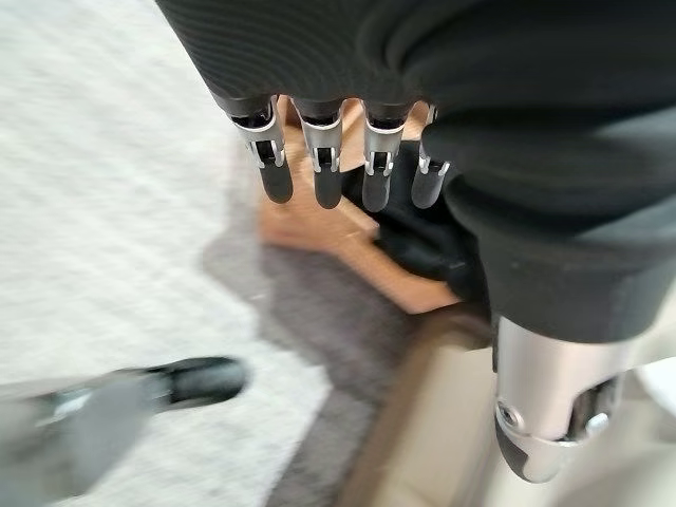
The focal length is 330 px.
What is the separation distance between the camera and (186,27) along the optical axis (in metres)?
0.073

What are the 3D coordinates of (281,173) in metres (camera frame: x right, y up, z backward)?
(-0.031, 0.049, -0.162)

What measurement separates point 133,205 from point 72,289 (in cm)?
14.6

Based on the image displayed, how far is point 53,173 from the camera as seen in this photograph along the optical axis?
1.566ft

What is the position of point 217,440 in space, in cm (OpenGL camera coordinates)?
(-18.7, -24.7, -48.7)

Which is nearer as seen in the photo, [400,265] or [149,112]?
[400,265]

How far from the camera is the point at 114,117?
0.524 m

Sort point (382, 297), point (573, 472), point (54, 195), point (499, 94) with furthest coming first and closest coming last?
point (382, 297), point (54, 195), point (573, 472), point (499, 94)

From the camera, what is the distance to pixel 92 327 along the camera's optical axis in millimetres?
457

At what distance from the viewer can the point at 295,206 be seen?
452 mm

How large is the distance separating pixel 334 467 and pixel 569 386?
544mm

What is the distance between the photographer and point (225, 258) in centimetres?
54.0

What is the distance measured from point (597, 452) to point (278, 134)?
34.6 cm

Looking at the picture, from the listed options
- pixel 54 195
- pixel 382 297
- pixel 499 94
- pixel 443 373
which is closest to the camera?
pixel 499 94

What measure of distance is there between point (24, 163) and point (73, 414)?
47.1cm

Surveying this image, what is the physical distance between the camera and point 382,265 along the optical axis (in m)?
0.437

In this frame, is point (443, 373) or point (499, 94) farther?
point (443, 373)

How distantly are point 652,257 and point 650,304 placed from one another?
0.53 inches

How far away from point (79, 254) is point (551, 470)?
579 millimetres

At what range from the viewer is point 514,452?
0.343 feet

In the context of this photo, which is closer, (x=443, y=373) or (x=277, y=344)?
(x=443, y=373)

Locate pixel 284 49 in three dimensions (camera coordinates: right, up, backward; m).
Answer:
(-0.013, 0.048, -0.072)

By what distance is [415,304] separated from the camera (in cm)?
48.7
